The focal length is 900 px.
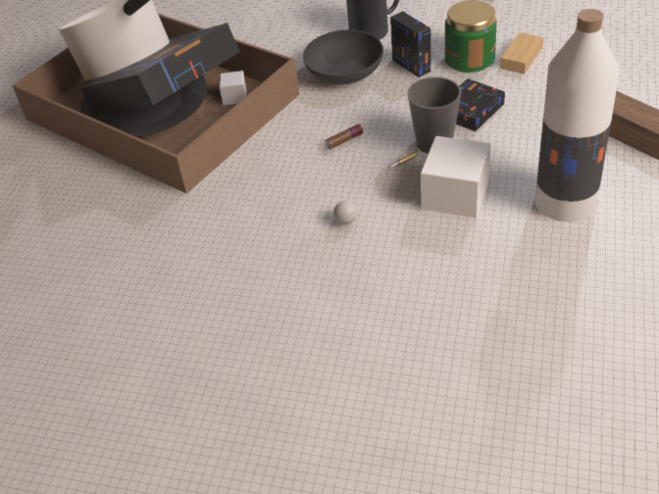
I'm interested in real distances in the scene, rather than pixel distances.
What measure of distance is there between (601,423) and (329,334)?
35.7 centimetres

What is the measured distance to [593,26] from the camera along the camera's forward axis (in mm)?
1110

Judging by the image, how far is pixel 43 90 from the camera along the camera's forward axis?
161.1cm

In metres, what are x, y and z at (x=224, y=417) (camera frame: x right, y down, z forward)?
(-0.132, 0.213, 1.120)

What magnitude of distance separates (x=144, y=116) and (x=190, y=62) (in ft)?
0.552

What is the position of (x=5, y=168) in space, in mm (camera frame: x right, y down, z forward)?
(-554, -135, 1514)

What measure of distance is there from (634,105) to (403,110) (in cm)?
36.6

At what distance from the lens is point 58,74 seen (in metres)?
1.625

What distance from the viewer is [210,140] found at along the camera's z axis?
1.424 m

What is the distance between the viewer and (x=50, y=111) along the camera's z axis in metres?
1.529

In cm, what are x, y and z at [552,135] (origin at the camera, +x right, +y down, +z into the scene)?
(29.9, -14.9, 121.6)

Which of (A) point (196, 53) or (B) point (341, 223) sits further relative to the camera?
(A) point (196, 53)

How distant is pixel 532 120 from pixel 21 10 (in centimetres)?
111.4

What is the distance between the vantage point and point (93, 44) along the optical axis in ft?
4.913

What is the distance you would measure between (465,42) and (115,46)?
0.592m

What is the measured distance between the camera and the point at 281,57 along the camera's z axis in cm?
154.0

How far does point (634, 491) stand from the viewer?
100.6cm

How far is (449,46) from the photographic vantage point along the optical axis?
5.124 ft

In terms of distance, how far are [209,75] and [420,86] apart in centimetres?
43.5
